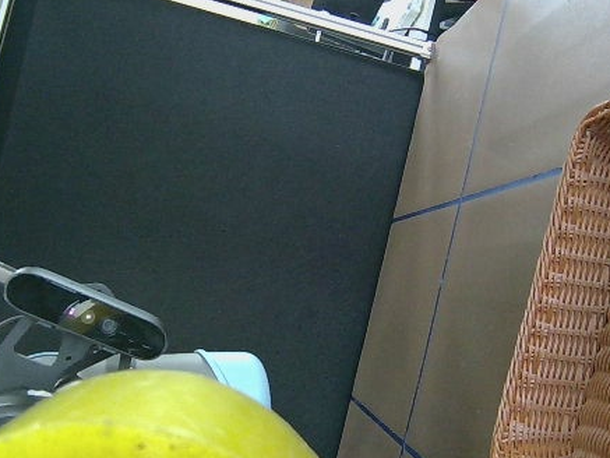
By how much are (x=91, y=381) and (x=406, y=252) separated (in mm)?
1189

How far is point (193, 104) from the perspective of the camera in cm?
142.3

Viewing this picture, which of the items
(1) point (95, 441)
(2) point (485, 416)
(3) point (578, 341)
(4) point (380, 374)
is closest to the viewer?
(1) point (95, 441)

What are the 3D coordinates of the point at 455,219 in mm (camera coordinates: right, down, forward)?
(242, -14, 1054)

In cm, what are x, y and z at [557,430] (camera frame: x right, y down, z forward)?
(22.5, 18.0, 57.8)

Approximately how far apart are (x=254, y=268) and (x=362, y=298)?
248mm

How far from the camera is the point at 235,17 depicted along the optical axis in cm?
144.4

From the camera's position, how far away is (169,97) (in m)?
1.417

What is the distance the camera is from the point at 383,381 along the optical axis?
1202 mm

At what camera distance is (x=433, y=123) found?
1.324 meters

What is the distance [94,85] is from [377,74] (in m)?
0.623

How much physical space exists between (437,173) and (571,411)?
69.1 centimetres

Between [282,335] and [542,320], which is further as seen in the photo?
[282,335]

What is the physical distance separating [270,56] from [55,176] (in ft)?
1.762

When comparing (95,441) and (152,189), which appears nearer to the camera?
(95,441)

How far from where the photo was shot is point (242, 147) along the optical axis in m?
1.431

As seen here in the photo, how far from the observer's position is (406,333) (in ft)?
3.769

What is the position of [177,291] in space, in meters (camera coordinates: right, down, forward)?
(-0.278, 0.136, 1.397)

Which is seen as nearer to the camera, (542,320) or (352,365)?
(542,320)

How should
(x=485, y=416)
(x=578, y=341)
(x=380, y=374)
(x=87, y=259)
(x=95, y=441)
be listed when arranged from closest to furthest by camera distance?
1. (x=95, y=441)
2. (x=578, y=341)
3. (x=485, y=416)
4. (x=380, y=374)
5. (x=87, y=259)

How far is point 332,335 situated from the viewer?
1.426m

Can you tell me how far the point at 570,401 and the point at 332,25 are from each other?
1043 millimetres

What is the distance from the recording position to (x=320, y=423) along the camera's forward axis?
140.9 centimetres
